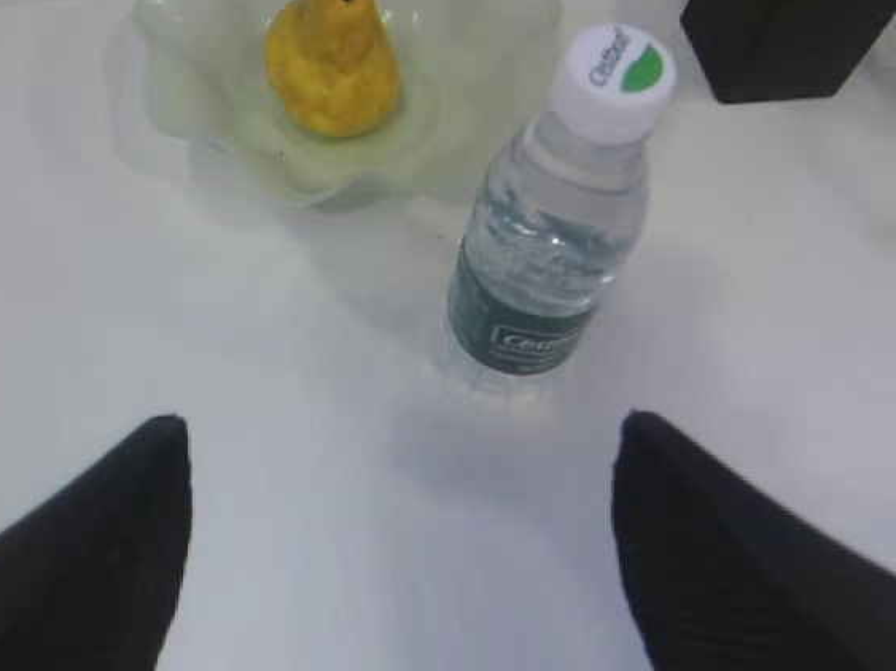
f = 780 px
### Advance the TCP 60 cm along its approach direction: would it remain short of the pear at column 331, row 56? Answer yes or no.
no

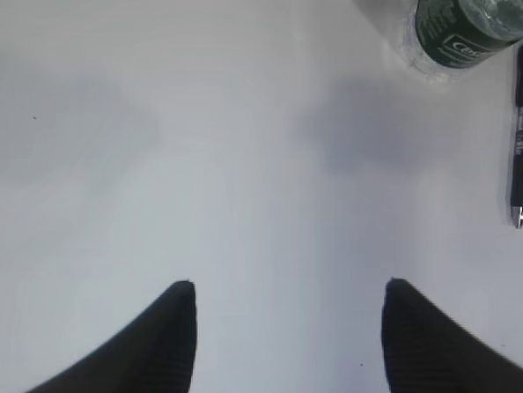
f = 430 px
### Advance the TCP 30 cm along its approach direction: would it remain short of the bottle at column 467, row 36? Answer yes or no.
no

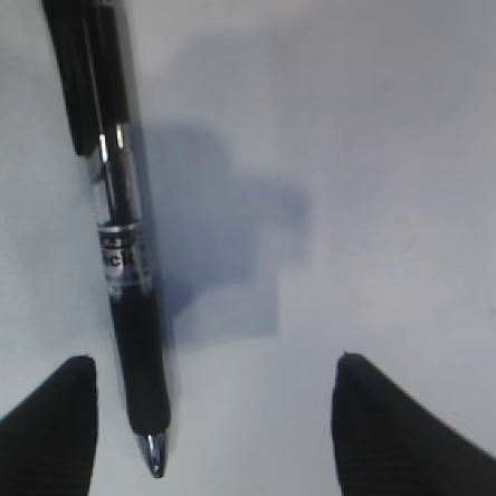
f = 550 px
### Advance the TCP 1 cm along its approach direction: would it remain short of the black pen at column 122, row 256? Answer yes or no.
yes

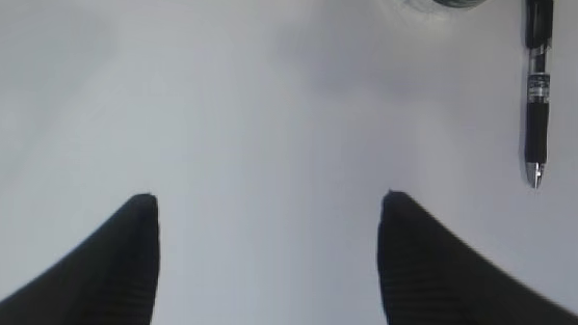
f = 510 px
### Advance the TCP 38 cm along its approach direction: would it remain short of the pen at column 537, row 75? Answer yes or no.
no

